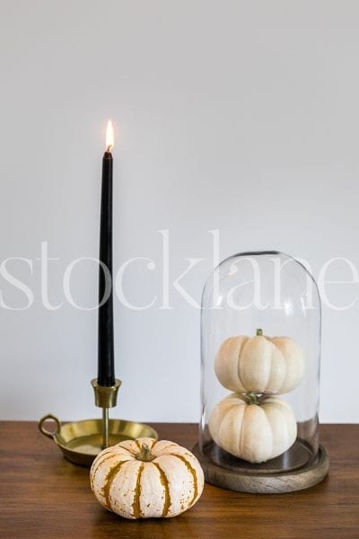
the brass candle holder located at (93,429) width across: 4 inches
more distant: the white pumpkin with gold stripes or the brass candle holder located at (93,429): the brass candle holder
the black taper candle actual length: 9 inches
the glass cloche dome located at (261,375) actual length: 9 inches
